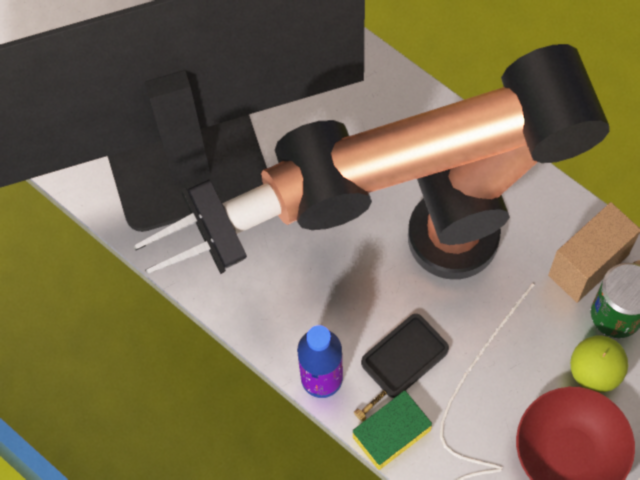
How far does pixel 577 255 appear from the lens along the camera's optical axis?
191.9 cm

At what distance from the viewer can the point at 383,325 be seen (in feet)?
6.530

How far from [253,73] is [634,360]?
660 mm

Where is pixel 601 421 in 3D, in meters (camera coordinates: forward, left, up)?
(1.914, -0.382, -0.246)

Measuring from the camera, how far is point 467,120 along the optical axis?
172.5 centimetres

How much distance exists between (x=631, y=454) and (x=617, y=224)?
1.026 ft

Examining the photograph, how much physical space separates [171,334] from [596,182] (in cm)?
90.6

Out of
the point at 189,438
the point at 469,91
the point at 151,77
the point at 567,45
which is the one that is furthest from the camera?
the point at 469,91

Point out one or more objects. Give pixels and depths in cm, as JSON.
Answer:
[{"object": "box", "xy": [593, 252], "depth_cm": 192.0}]

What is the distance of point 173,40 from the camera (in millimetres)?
1762

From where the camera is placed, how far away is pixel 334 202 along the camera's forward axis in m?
1.792

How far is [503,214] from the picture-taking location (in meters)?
1.855

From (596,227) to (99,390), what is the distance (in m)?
1.159

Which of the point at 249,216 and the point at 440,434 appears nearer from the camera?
the point at 249,216

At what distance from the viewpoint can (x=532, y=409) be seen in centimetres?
189.9

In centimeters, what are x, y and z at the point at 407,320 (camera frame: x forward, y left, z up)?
(197.7, -12.3, -11.3)

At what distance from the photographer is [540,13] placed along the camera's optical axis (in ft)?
9.849

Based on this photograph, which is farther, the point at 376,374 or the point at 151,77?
the point at 376,374
